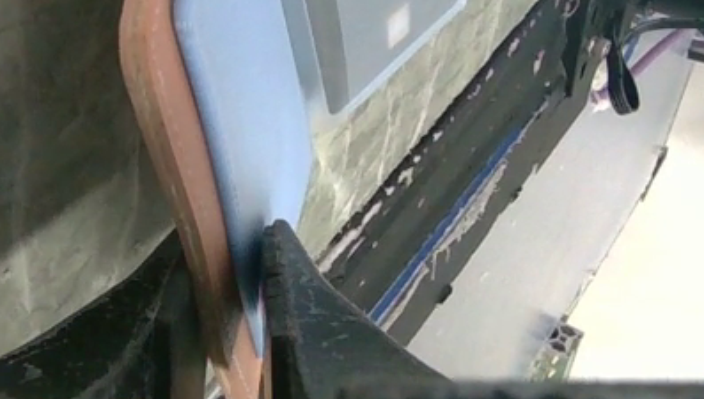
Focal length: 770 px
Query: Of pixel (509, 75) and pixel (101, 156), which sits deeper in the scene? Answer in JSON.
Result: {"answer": "pixel (509, 75)"}
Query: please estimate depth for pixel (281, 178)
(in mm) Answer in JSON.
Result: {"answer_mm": 158}
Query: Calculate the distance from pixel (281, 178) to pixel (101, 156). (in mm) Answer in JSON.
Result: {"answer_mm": 36}
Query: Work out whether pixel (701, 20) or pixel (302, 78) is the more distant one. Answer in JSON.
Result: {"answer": "pixel (701, 20)"}
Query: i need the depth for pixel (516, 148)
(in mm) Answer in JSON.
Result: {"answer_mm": 377}
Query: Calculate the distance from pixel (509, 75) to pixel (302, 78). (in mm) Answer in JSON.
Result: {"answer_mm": 177}
